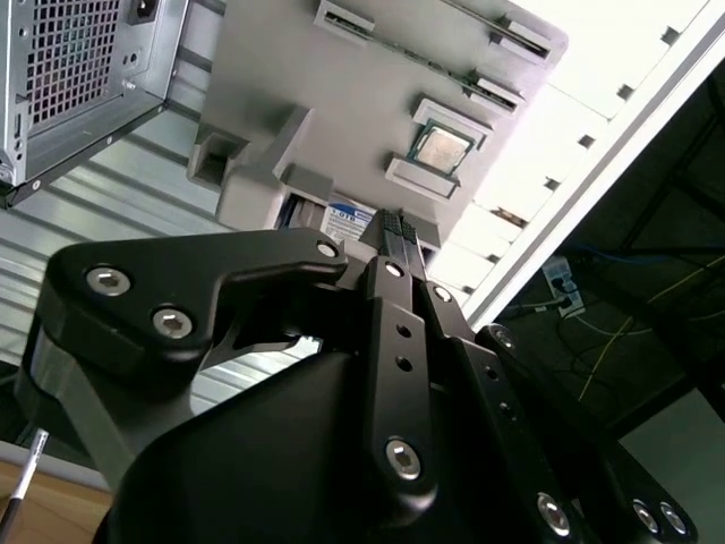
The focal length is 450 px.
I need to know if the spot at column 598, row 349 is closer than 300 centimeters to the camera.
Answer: Yes
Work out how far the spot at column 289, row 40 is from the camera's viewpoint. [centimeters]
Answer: Roughly 30.2 centimeters
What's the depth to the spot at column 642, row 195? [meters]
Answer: Roughly 1.154 meters
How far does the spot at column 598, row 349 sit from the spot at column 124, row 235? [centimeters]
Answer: Roughly 150.0 centimeters
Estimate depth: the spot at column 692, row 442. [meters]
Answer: Roughly 1.452 meters
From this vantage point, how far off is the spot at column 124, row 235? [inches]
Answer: Roughly 15.9 inches
